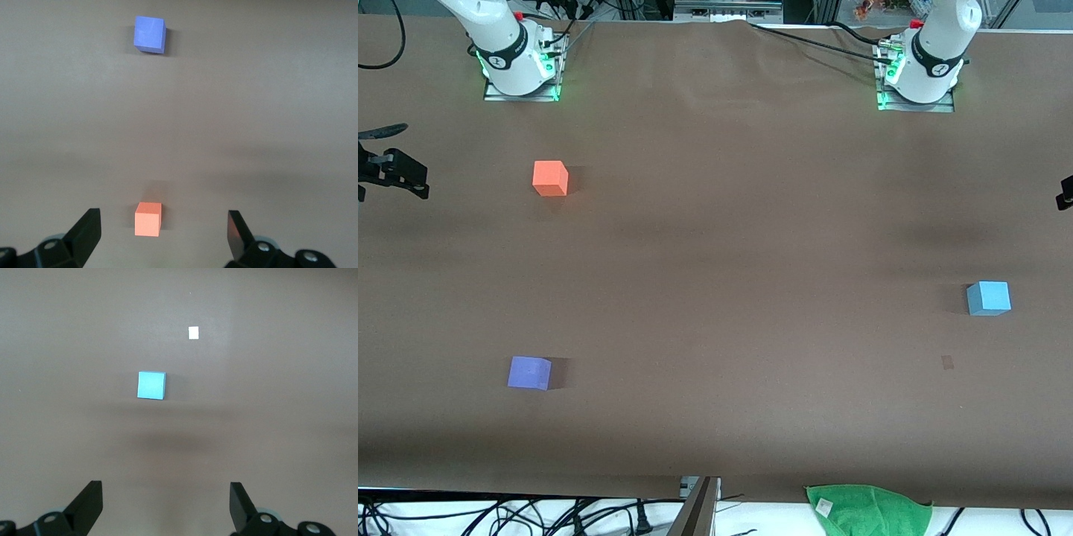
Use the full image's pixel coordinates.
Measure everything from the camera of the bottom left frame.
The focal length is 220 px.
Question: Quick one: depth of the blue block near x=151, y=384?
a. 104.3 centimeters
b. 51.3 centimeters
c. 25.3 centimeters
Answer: b

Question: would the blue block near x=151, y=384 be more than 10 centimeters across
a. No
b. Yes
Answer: a

